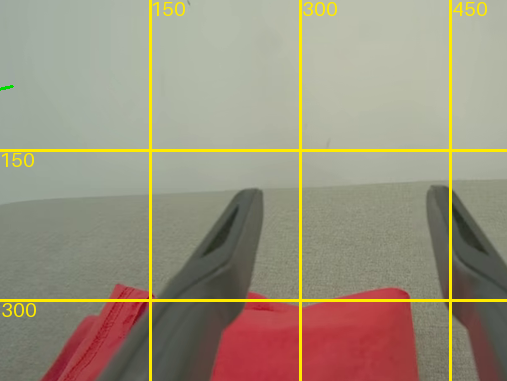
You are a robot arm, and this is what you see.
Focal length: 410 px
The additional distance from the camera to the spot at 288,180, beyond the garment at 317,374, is 52.5 cm.
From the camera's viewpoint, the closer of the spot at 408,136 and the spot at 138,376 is the spot at 138,376.
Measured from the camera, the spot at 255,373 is 21.9 cm away.
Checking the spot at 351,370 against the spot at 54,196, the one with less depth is the spot at 351,370.
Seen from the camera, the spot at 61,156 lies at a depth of 88.7 cm.
